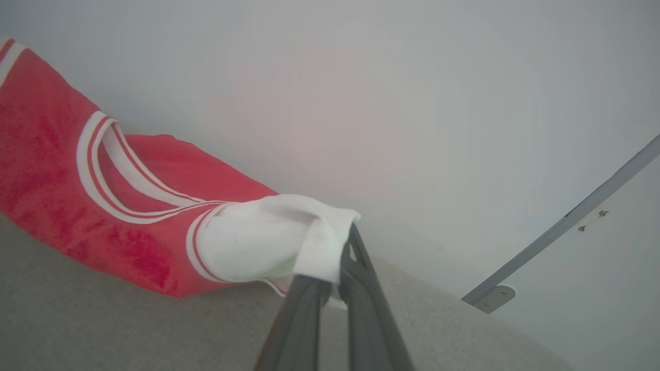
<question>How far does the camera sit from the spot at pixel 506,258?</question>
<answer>about 45.1 cm</answer>
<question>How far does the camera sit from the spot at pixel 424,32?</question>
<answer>about 30.5 cm</answer>
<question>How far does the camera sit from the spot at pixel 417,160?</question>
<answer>about 39.6 cm</answer>
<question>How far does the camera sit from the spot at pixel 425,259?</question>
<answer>about 50.2 cm</answer>
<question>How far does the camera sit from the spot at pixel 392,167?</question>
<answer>about 41.5 cm</answer>
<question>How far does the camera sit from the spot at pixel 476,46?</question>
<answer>about 29.7 cm</answer>
